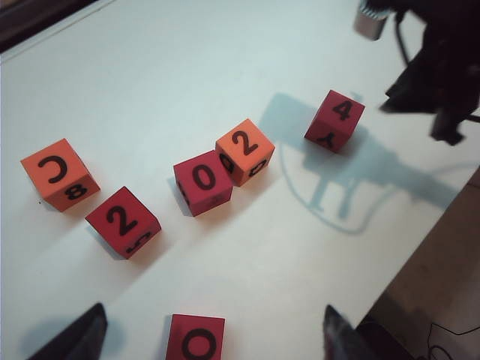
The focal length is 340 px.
The camera sees the orange cube at (244, 149) at a depth of 39.5 cm.
